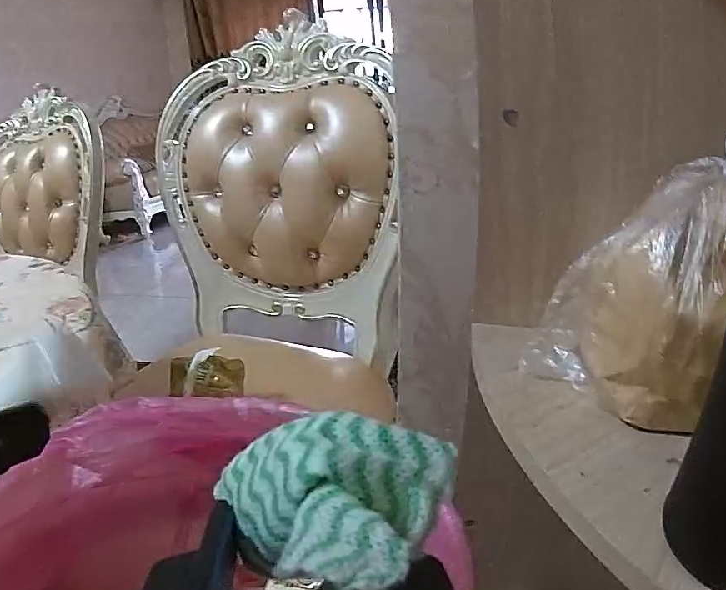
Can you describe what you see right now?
I see a green and white patterned cloth at my gripper in front of something bright pink, with ornate tufted chairs behind it and a wooden shelf holding a plastic-wrapped item on the right.

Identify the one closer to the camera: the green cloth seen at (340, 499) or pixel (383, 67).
Comparing the green cloth seen at (340, 499) with pixel (383, 67), the nearer to the camera is the green cloth seen at (340, 499).

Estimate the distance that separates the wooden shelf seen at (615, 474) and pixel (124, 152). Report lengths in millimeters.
distance from the wooden shelf seen at (615, 474) to pixel (124, 152) is roughly 5131 mm

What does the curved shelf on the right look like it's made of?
It looks like it's made of wood or a wood-effect board.

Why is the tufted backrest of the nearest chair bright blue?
The backrest isn't blue; it's a shiny tan or gold colour.

